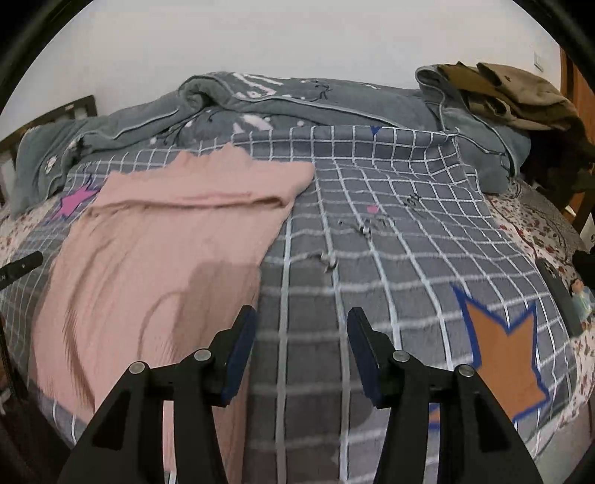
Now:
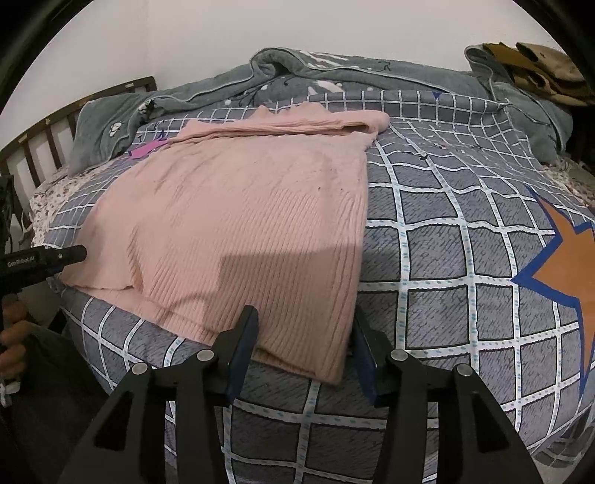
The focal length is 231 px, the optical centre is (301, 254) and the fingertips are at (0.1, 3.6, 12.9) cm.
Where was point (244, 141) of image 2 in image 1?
[154, 218]
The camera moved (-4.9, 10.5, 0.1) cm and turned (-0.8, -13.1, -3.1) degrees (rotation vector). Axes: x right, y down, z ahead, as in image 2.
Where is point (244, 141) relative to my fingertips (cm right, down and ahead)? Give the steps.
Match in image 1: (154, 218)
Lens distortion: too large to triangulate
Depth by eye ≈ 28.1 cm
Right of the camera ≈ -7.8 cm
Down from the camera ≈ -15.4 cm
Offset = (right, down, depth) − fingertips = (-7.8, -15.4, 28.1) − (0.1, 3.6, 12.9) = (-7.9, -19.0, 15.2) cm
Would closing now pinch that exact spot? no
